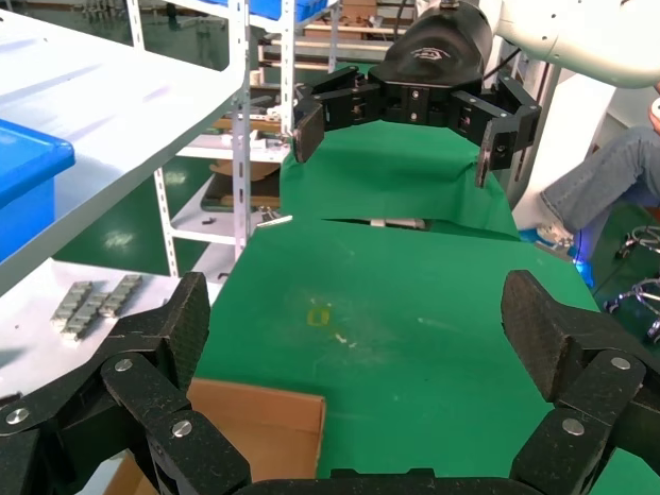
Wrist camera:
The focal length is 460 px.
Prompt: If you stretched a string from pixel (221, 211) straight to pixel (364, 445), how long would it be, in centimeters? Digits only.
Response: 156.3

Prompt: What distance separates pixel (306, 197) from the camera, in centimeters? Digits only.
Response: 148.6

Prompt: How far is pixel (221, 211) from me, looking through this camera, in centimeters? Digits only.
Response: 196.3

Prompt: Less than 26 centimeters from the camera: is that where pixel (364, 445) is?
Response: no

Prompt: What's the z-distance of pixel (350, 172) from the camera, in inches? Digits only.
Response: 57.0

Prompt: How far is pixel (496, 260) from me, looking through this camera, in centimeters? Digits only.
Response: 87.1

